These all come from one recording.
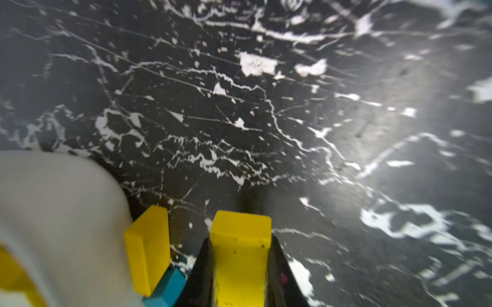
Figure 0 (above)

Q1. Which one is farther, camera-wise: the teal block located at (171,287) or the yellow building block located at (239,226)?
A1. The teal block.

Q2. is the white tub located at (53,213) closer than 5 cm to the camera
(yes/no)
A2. No.

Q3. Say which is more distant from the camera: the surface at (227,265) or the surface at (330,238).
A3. The surface at (330,238).

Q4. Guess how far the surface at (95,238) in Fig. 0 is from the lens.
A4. About 10.8 cm.

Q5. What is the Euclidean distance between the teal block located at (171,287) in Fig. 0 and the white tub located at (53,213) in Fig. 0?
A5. About 10.1 cm.

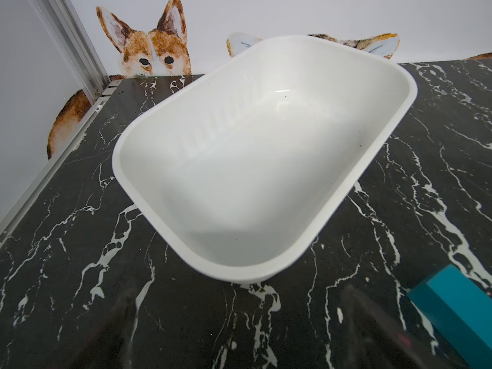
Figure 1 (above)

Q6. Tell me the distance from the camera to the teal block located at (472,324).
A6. About 11.6 cm.

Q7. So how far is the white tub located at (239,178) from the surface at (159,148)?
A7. About 8.1 cm.

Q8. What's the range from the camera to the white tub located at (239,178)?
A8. About 21.9 cm.

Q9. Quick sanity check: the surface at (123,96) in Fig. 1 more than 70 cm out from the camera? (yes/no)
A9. No.

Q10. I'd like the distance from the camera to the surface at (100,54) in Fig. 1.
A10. About 37.4 cm.

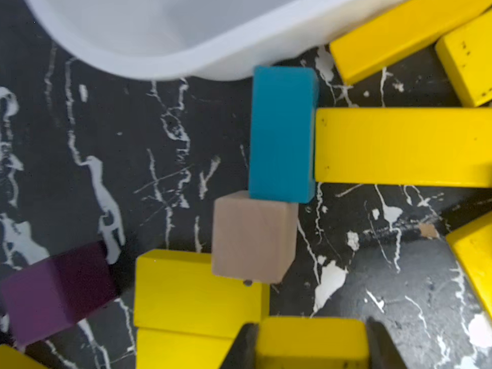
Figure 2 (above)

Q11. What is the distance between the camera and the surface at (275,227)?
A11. About 13.2 cm.

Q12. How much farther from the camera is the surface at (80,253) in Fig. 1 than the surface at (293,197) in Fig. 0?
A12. 7.5 cm.

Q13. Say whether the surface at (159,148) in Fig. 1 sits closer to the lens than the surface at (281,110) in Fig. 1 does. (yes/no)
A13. Yes.

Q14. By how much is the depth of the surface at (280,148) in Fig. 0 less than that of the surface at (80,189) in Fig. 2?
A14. 9.5 cm.

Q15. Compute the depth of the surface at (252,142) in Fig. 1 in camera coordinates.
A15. About 24.4 cm.

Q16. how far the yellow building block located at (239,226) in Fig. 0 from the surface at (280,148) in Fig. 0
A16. About 4.6 cm.

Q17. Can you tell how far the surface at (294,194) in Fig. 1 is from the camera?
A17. About 20.5 cm.

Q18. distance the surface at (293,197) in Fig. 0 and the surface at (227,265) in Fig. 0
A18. About 5.4 cm.

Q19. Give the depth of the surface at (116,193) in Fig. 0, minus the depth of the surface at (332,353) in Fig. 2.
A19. 4.9 cm.

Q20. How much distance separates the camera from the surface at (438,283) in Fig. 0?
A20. About 11.0 cm.

